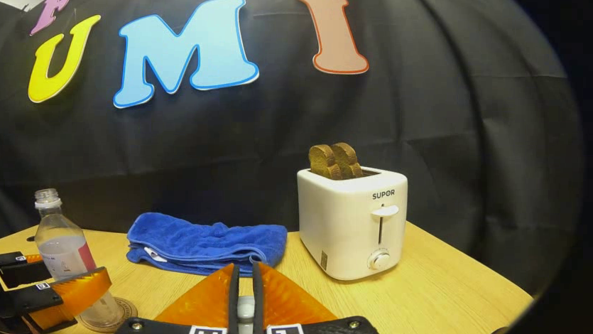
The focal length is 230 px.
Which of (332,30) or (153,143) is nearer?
(153,143)

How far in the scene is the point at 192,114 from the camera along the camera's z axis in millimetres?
415

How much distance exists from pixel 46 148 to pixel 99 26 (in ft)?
1.404

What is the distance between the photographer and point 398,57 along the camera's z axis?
0.517 meters

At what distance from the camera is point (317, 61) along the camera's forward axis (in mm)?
480

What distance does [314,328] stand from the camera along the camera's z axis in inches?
2.61

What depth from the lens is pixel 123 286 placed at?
227 mm

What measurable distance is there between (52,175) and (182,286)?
522 millimetres

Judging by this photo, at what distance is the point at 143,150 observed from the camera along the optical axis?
0.402 m

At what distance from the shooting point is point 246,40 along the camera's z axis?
1.401 feet

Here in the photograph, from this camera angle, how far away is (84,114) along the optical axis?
0.351 meters

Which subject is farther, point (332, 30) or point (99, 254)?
point (332, 30)

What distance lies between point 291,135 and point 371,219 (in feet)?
0.906

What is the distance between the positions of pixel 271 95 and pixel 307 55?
14.8 cm

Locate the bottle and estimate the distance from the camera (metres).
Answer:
(64, 247), 0.111 metres

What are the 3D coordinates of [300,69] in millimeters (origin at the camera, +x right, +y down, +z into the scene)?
(18, -243, 469)

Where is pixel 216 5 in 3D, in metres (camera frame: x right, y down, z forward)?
(-0.164, -0.455, 0.403)
